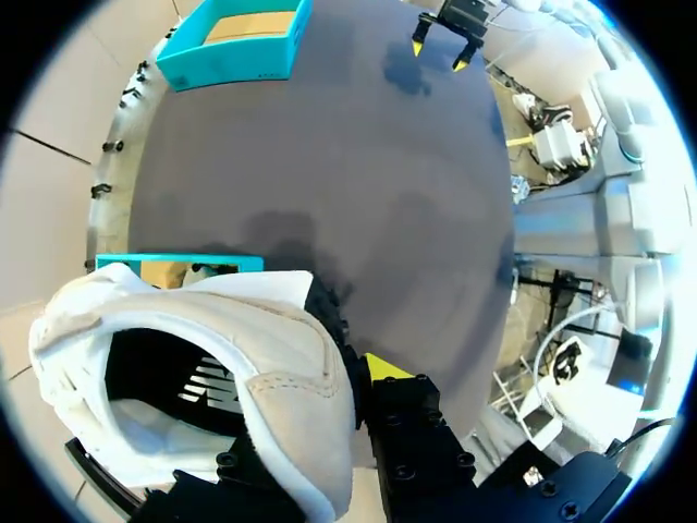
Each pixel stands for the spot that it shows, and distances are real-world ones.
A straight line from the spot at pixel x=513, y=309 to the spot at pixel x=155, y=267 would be 2150 millimeters long.
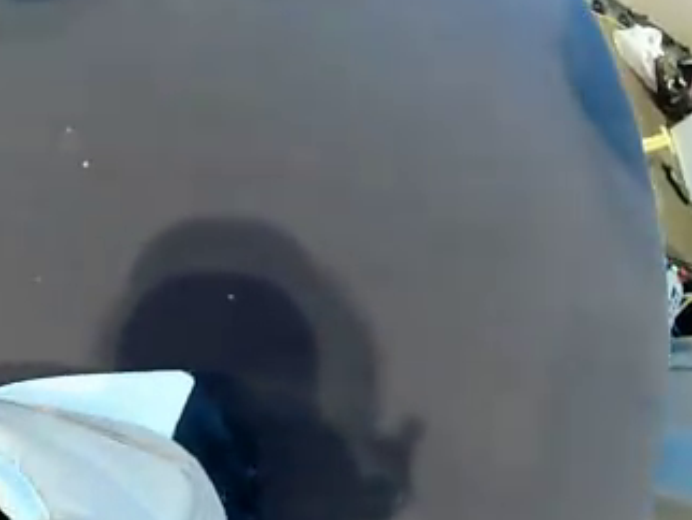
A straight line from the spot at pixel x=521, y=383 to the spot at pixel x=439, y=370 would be 43 millimeters long.
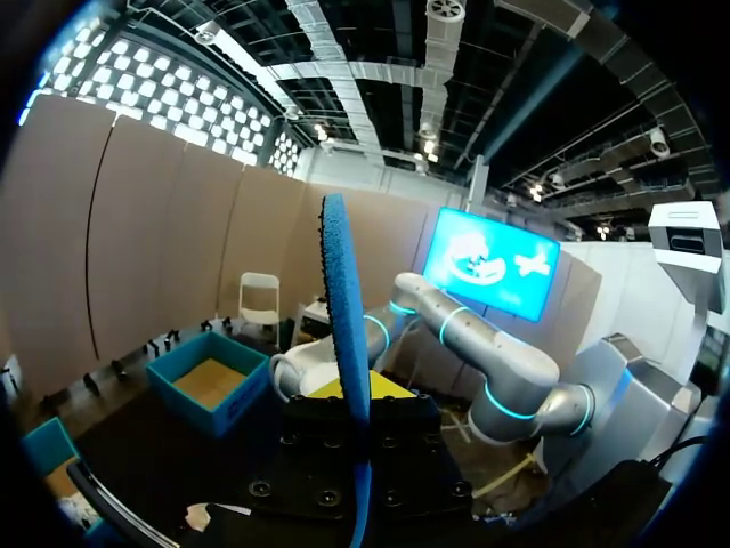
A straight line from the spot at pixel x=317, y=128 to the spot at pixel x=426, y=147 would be 3060 millimeters long.
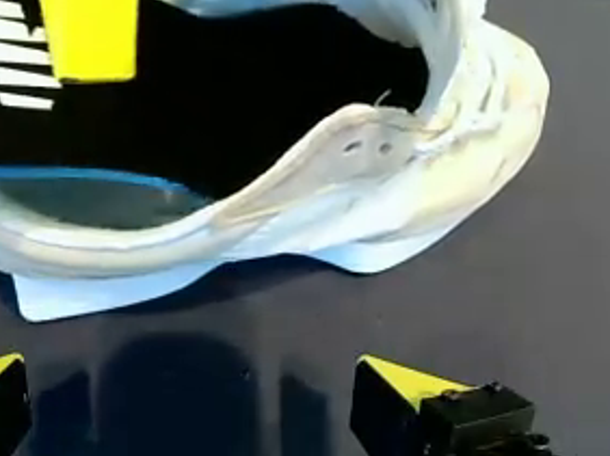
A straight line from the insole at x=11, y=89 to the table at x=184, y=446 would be 162 millimeters long.
